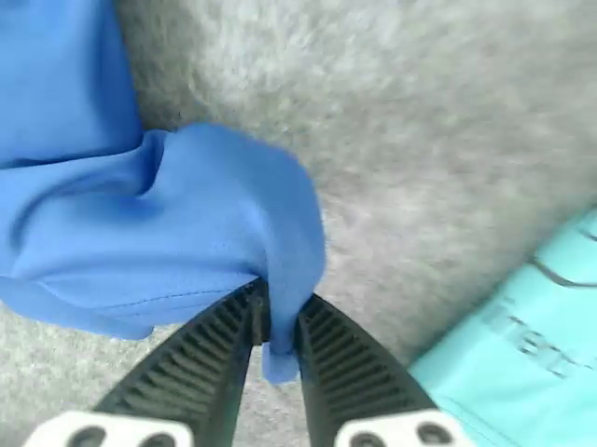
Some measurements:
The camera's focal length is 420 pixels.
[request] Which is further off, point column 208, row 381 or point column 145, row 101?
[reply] point column 145, row 101
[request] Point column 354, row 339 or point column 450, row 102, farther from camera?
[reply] point column 450, row 102
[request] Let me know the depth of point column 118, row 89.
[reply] 14.8 centimeters
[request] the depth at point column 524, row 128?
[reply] 18.4 centimeters
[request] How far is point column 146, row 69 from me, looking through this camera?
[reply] 17.2 centimeters
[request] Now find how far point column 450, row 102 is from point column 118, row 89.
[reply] 13.0 centimeters
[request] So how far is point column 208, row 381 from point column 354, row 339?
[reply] 3.7 centimeters
